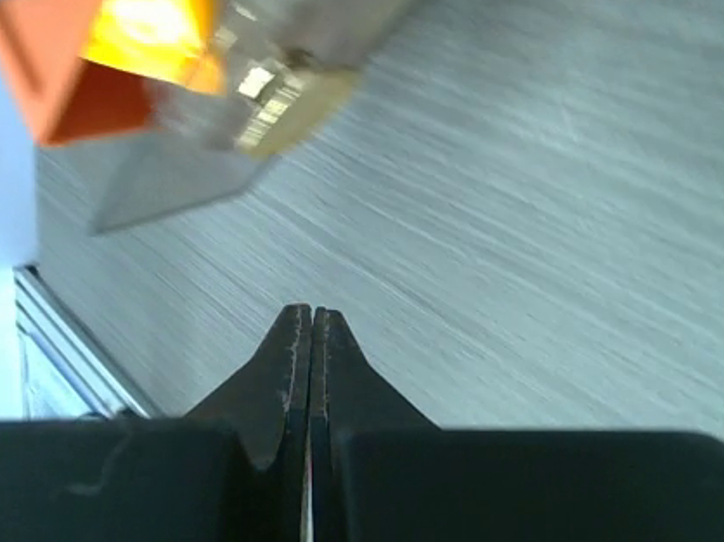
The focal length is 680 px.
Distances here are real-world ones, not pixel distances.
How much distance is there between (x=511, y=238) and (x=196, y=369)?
0.941 feet

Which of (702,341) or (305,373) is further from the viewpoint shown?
(702,341)

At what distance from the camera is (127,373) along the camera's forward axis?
579mm

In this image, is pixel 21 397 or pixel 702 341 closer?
pixel 702 341

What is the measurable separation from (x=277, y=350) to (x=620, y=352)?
0.629 feet

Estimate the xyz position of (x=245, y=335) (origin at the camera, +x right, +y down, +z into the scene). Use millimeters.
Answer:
(-75, 41, 435)

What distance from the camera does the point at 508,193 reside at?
27.9cm

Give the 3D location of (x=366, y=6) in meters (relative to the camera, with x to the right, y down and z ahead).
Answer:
(0.001, -0.076, 0.190)

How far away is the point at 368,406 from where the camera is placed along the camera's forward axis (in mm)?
90

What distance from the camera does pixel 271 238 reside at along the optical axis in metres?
0.389

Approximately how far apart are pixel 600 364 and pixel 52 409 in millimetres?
608

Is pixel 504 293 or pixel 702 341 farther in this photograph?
pixel 504 293

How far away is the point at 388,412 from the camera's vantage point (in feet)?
0.288

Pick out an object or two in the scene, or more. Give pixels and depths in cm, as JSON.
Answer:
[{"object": "table", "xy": [463, 272], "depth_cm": 30.5}]

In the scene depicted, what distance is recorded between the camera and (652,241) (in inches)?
9.69

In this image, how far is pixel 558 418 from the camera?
0.293 metres

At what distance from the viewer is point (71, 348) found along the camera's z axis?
0.631m

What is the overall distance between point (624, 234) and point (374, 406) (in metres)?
0.190
